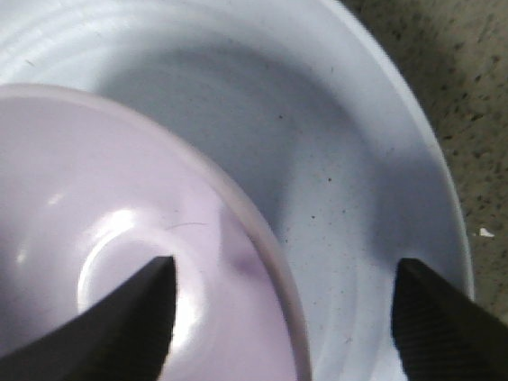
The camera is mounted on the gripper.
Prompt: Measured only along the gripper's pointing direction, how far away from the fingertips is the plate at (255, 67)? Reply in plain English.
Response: The plate at (255, 67): 4.6 cm.

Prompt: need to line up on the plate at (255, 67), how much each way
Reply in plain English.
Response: Translate 1.0 cm left and 5.3 cm up.

